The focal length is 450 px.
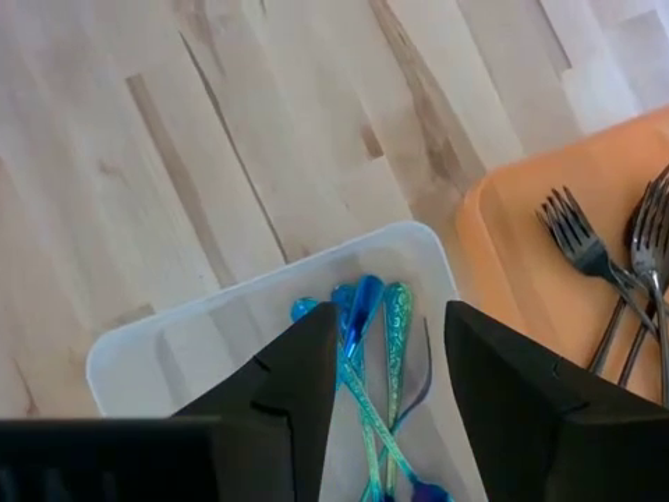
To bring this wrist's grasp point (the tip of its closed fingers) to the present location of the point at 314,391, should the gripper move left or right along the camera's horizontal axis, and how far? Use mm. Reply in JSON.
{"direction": "left", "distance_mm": 20}

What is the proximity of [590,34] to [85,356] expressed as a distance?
39.3cm

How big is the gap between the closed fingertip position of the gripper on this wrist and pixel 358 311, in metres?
0.180

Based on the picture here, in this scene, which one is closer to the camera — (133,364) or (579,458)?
(579,458)

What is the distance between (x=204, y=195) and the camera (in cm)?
29.2

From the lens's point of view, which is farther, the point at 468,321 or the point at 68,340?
the point at 68,340

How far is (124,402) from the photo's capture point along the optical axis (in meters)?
0.288

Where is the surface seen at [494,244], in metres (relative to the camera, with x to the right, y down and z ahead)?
(0.106, -0.004, 0.295)

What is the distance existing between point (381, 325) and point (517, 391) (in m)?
0.223

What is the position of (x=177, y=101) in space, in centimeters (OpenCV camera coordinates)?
(-9.9, -9.5, 29.2)

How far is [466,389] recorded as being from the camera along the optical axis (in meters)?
0.092

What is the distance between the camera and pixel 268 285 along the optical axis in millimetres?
292

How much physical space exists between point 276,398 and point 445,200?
0.830 ft

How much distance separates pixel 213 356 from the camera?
0.290 metres

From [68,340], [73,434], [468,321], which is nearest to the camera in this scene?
[73,434]

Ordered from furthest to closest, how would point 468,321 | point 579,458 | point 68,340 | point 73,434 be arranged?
point 68,340
point 468,321
point 579,458
point 73,434

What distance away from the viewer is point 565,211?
285mm

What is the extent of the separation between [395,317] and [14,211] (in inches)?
9.61

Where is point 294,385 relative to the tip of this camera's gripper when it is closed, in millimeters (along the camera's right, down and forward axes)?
(-22, 2, -42)

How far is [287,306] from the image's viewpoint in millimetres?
292

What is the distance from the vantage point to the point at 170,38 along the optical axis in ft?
0.958

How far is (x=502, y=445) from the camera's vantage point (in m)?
0.077

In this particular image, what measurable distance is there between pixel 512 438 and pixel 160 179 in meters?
0.269

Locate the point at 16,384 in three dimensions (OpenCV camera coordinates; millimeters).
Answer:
(-194, 81, 286)

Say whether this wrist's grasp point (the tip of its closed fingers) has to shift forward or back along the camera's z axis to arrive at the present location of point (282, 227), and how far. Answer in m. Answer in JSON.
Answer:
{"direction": "forward", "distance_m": 0.185}
